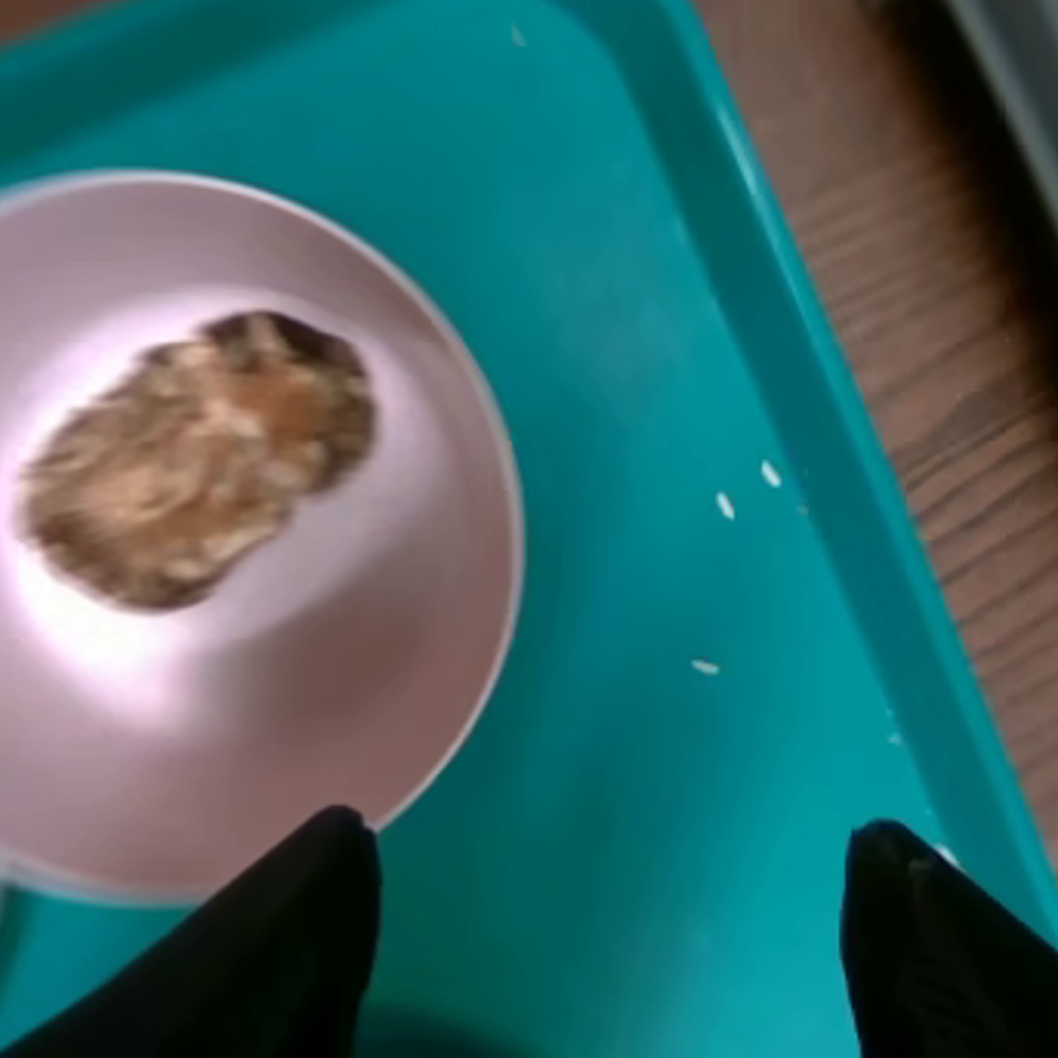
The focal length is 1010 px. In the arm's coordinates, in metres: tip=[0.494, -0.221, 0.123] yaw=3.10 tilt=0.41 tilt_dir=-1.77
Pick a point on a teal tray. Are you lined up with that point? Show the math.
Teal tray: pixel (464, 90)
Where the gripper would land: (569, 635)
Gap right in the image ~ -0.023 m
Gap up in the image ~ 0.114 m
Image right, in the arm's axes = (cos(yaw), sin(yaw)) = (cos(3.10), sin(3.10)) = (-0.999, 0.042)
Image up, in the arm's axes = (-sin(yaw), cos(yaw)) = (-0.042, -0.999)
Move = gap right * image right + gap up * image up = -0.023 * (-0.999, 0.042) + 0.114 * (-0.042, -0.999) = (0.018, -0.115) m
Target = tip + move = (0.494, -0.221) + (0.018, -0.115) = (0.512, -0.336) m
Distance to move = sqrt(0.018**2 + (-0.115)**2) = 0.116 m
Lined up (within 0.02 m)? 0.116 >= 0.02, so no
